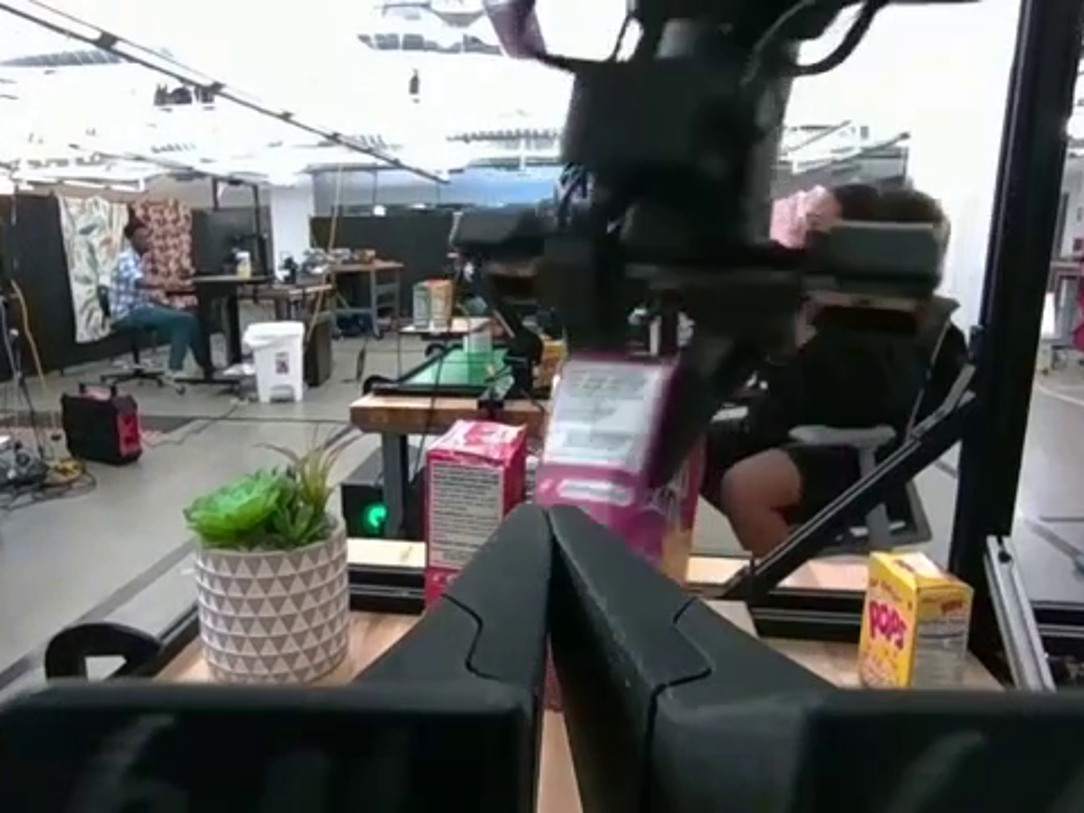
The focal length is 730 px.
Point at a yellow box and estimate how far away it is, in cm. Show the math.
Location: (920, 599)
Opposite edges: (864, 618), (967, 626)
Apparent span = √((967 − 864)² + (626 − 618)²) = 103 px
True span ≈ 7.9 cm
Distance = focal length × true span / apparent span = 730 × 7.9 / 103 = 56.0 cm
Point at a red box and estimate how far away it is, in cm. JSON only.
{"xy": [477, 452], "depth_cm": 36.4}
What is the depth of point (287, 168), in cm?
558.7
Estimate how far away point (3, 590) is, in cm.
286.1
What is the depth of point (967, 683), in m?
0.626
